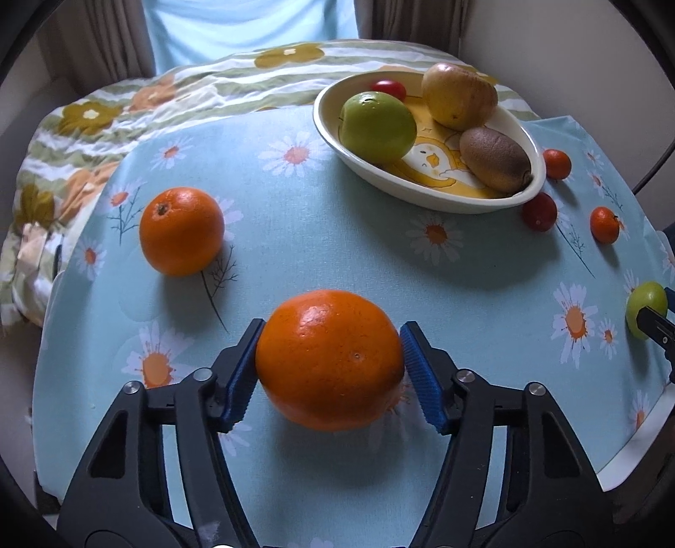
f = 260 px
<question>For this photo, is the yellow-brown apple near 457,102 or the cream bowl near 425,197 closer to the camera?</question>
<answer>the cream bowl</answer>
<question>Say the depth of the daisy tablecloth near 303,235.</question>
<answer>16 centimetres</answer>
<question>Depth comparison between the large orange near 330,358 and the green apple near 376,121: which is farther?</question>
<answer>the green apple</answer>
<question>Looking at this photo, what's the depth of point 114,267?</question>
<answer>15 centimetres</answer>
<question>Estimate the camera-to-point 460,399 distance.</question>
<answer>7 centimetres</answer>
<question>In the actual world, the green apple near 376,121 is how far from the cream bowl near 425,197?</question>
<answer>6 centimetres</answer>
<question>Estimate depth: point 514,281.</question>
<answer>14 centimetres</answer>
